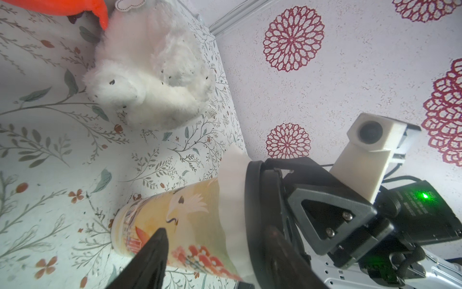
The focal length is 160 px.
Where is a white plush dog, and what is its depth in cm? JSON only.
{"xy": [142, 73], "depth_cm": 18.0}
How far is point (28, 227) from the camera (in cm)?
13.2
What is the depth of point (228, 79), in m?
0.74
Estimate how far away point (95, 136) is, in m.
0.19
